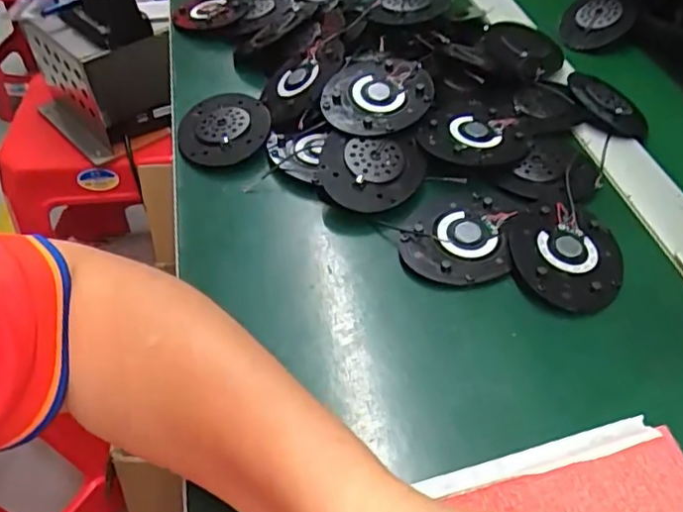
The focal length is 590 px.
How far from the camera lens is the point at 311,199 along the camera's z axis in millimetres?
413

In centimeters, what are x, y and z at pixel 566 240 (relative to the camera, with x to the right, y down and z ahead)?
(13.7, -1.0, 35.6)

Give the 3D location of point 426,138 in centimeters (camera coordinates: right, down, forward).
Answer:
(5.9, -8.1, 40.8)

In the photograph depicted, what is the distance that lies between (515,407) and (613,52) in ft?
1.29

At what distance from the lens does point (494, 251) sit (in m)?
0.36

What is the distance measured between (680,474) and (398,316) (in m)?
0.16

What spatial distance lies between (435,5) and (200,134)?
0.696 feet

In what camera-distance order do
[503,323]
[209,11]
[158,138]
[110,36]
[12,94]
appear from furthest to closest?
[12,94], [158,138], [110,36], [209,11], [503,323]

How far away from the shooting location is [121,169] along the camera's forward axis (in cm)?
86.2

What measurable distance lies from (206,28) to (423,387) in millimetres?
399

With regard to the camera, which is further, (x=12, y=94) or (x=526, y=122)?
(x=12, y=94)

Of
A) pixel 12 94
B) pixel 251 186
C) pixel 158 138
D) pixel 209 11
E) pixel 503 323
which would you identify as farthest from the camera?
pixel 12 94

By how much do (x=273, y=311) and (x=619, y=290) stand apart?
20.2 centimetres

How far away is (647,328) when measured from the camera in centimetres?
32.2

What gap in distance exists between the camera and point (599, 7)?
553 millimetres

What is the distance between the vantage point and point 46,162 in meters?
0.86

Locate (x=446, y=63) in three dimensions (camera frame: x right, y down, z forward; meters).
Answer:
(0.082, -0.150, 0.463)

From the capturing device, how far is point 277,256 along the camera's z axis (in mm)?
374

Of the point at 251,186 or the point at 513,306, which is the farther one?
the point at 251,186

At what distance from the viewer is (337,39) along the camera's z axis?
0.47 meters

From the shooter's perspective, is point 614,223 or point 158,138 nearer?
point 614,223

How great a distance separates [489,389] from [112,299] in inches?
7.38

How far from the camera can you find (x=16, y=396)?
0.24m
